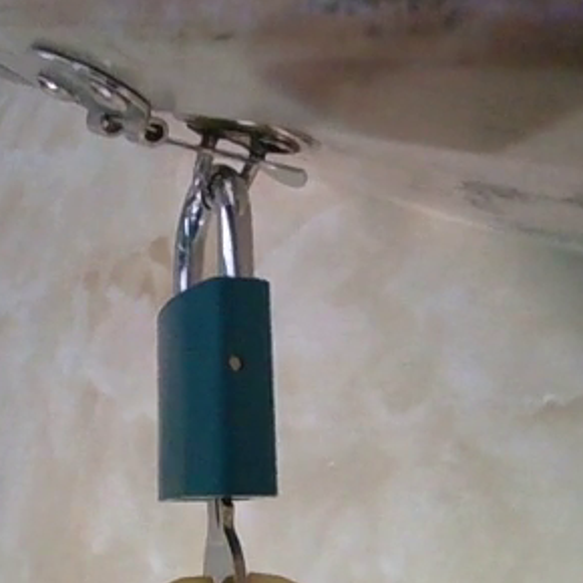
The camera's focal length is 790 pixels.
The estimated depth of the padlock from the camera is 3 in.
